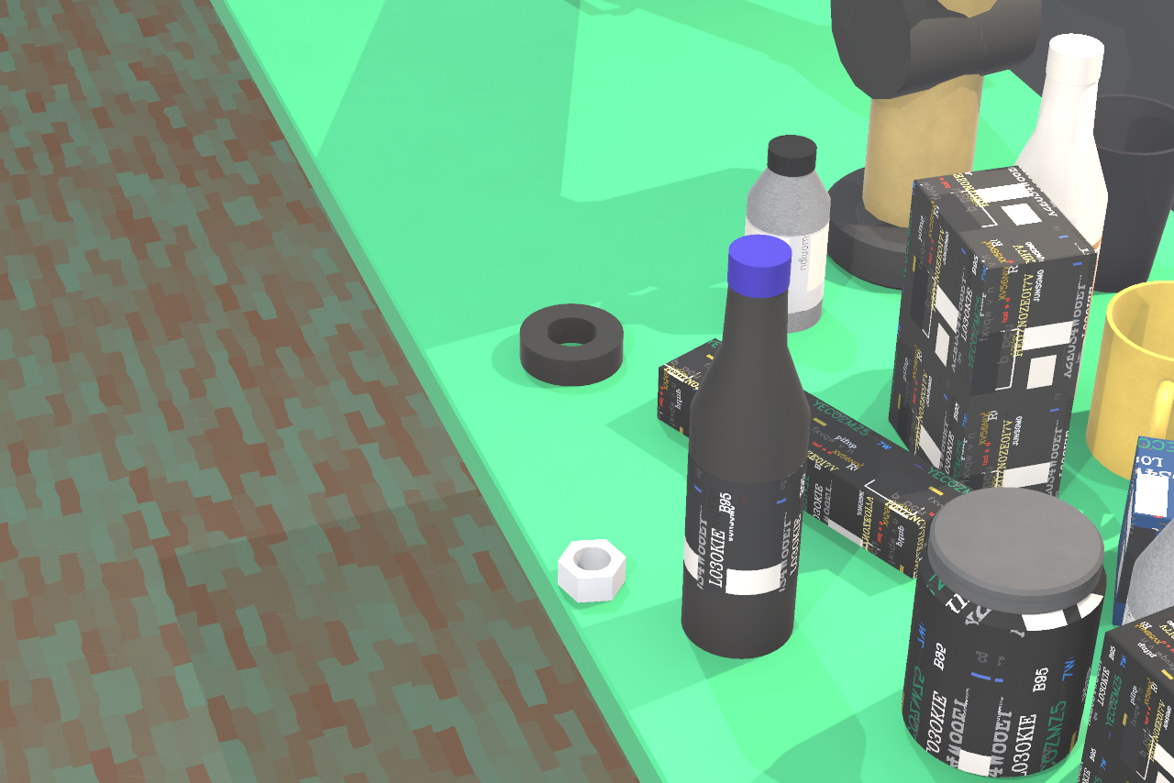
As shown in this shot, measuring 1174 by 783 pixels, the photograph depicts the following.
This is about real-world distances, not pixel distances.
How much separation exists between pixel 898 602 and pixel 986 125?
0.557 metres

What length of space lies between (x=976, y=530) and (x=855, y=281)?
430 mm

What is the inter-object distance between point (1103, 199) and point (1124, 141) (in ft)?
0.668

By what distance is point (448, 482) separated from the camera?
8.724 feet

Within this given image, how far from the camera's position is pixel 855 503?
4.059 ft

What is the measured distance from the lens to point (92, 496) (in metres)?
2.631

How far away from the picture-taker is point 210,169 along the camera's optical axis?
10.727 ft

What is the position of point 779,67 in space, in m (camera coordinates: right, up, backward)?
(0.148, 0.250, -1.729)

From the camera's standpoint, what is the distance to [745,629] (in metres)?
1.160

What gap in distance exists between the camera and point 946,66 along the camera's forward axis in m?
1.383

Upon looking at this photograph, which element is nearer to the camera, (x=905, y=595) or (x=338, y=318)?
(x=905, y=595)

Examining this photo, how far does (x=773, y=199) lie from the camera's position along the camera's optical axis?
1.378m

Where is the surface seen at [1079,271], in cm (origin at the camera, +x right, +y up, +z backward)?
(26.2, 6.4, -119.5)

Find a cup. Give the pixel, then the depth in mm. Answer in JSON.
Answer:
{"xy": [1133, 185], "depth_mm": 1410}

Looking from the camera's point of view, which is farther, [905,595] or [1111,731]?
[905,595]

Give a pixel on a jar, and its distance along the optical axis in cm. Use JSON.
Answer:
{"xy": [1003, 632], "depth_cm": 104.2}

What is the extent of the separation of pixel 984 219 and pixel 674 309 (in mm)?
282

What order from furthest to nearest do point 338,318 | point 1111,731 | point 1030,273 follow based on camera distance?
1. point 338,318
2. point 1030,273
3. point 1111,731

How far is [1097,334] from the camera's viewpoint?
1.427 metres
